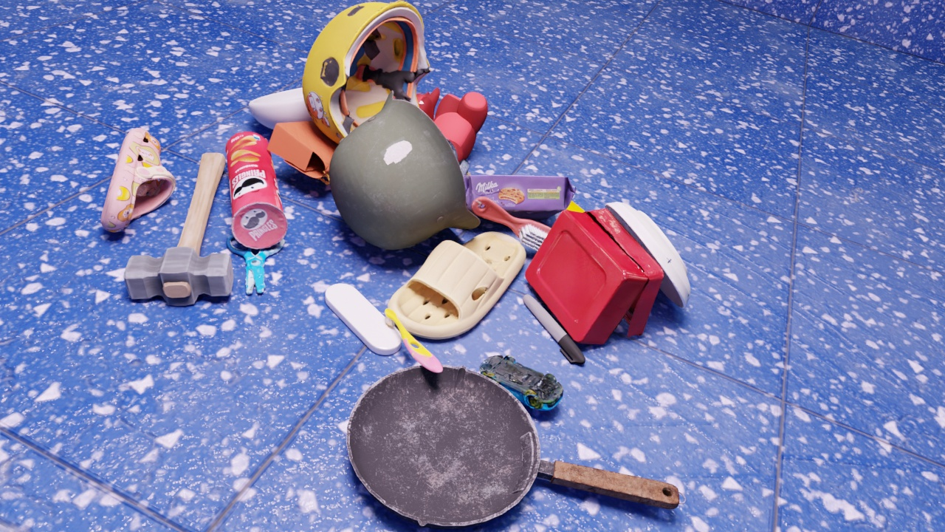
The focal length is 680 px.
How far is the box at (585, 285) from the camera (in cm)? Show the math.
Opposite edges: (548, 233), (641, 333)
Physical size across the line of sight ~ 18.6 cm
Size in pixels = sqrt((641 - 548)**2 + (333 - 233)**2) = 137 px
Distance = focal length * physical size / size in pixels = 680 * 18.6 / 137 = 92.3 cm
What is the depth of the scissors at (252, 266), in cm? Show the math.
Opposite edges: (226, 243), (284, 243)
Physical size across the line of sight ~ 7.8 cm
Size in pixels = 284 - 226 = 58 px
Distance = focal length * physical size / size in pixels = 680 * 7.8 / 58 = 91.4 cm
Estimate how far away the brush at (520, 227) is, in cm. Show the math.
Opposite edges: (471, 203), (544, 239)
Physical size across the line of sight ~ 12.1 cm
Size in pixels = sqrt((544 - 471)**2 + (239 - 203)**2) = 81 px
Distance = focal length * physical size / size in pixels = 680 * 12.1 / 81 = 101.6 cm
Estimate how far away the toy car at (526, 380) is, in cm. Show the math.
Opposite edges: (480, 365), (560, 399)
Physical size across the line of sight ~ 10.3 cm
Size in pixels = sqrt((560 - 480)**2 + (399 - 365)**2) = 87 px
Distance = focal length * physical size / size in pixels = 680 * 10.3 / 87 = 80.5 cm
